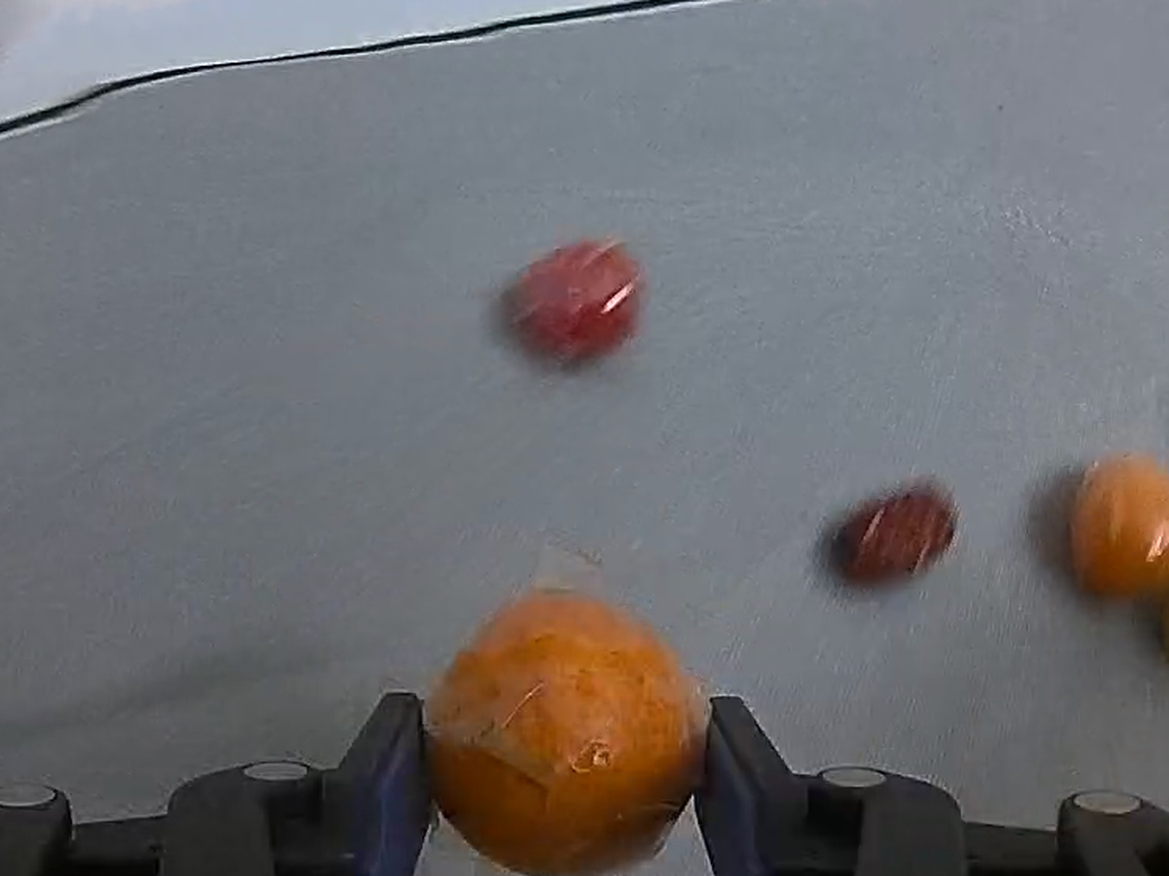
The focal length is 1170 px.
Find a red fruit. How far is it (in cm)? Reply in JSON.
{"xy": [573, 305], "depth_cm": 30.1}
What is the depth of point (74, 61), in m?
0.358
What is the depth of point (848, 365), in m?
0.319
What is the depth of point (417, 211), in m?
0.336
